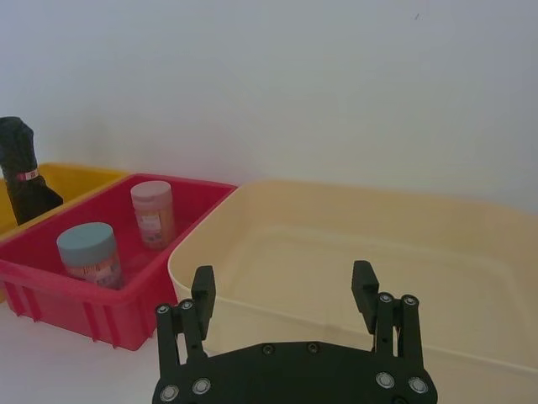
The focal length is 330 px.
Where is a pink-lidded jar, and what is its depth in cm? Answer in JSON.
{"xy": [150, 195], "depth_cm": 40.5}
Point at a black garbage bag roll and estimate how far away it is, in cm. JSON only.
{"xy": [32, 198], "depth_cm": 45.5}
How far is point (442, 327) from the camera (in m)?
0.33
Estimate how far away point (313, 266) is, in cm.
41.5
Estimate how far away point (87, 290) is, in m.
0.27
